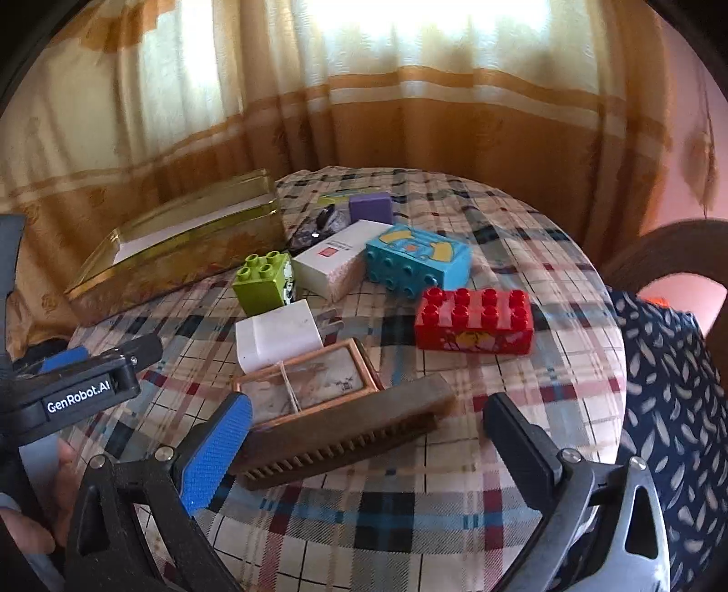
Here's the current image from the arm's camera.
[INFO] point-to-point distance the purple block @ (371,207)–the white carton @ (335,260): 8 cm.
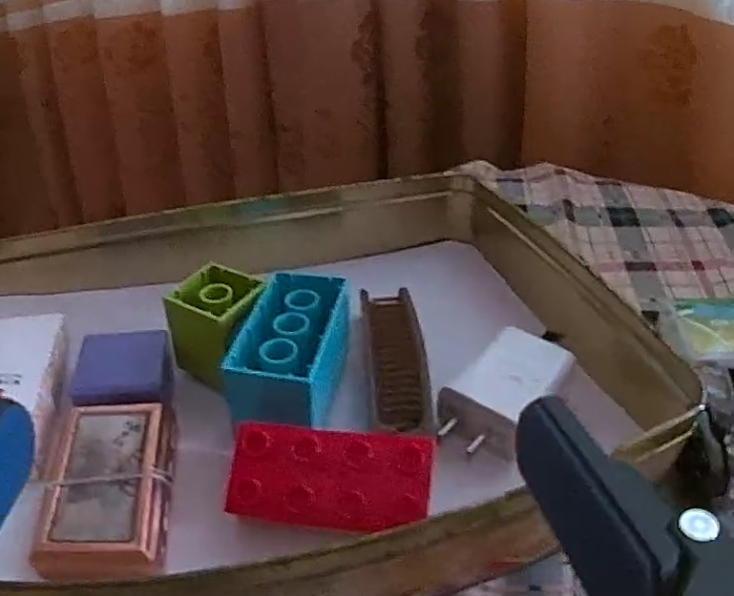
[INFO] point-to-point distance the lime-green plastic brick @ (211,309)–the plaid tablecloth @ (720,271): 30 cm.
